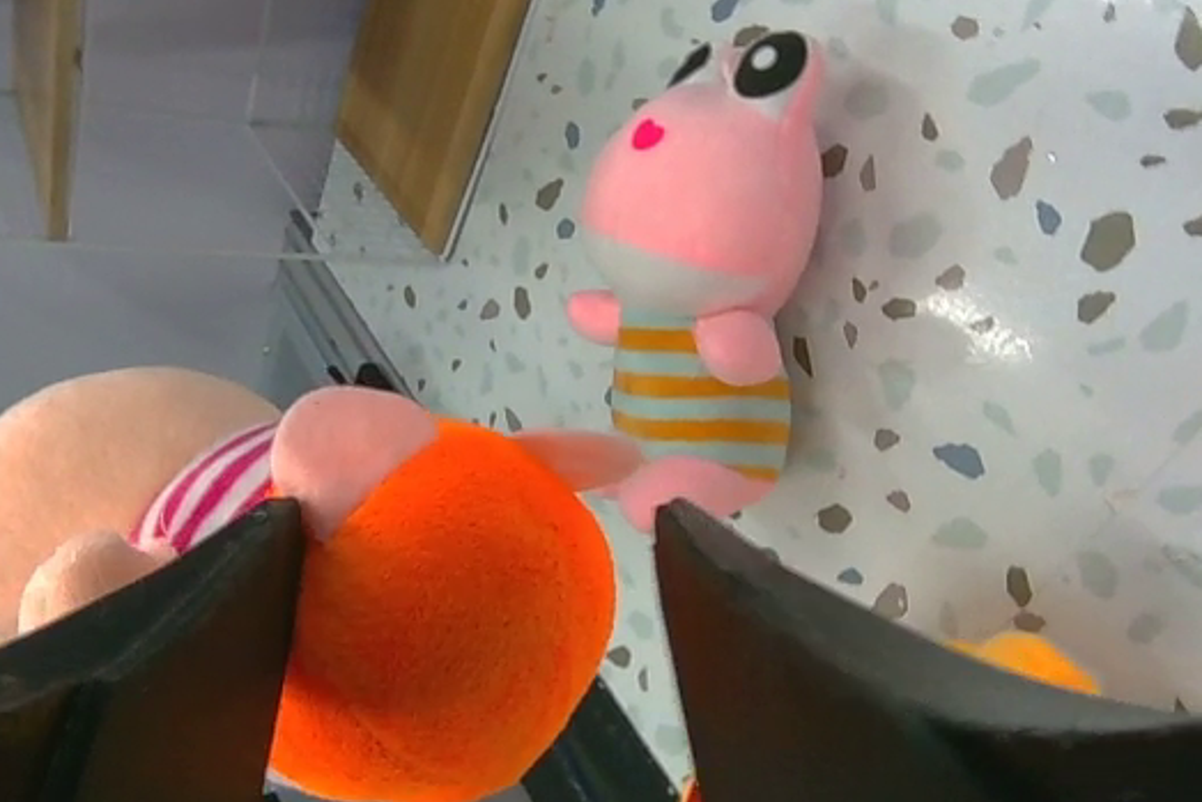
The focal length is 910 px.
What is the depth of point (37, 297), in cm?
75.4
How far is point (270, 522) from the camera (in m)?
0.123
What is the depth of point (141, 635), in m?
0.084
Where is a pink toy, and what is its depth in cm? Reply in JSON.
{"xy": [699, 221], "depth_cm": 32.4}
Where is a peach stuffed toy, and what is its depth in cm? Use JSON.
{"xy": [458, 575], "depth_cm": 13.5}
